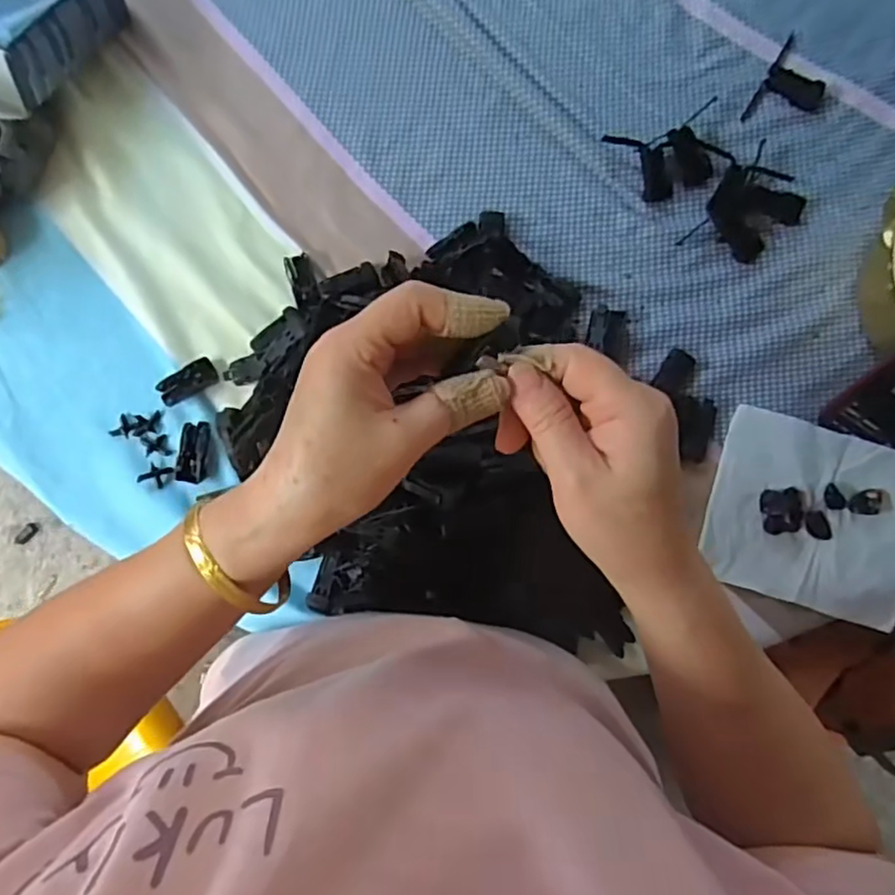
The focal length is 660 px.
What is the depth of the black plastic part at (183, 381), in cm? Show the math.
Opposite edges: (161, 399), (216, 368)
Actual size ~ 4.9 cm
Apparent size = sqrt((216 - 161)**2 + (399 - 368)**2) = 63 px
Depth = focal length * actual size / apparent size = 660 * 4.9 / 63 = 51.3 cm
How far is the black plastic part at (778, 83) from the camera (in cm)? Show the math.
Opposite edges: (794, 34), (743, 122)
Actual size ~ 8.3 cm
Apparent size = sqrt((794 - 743)**2 + (122 - 34)**2) = 102 px
Depth = focal length * actual size / apparent size = 660 * 8.3 / 102 = 53.7 cm
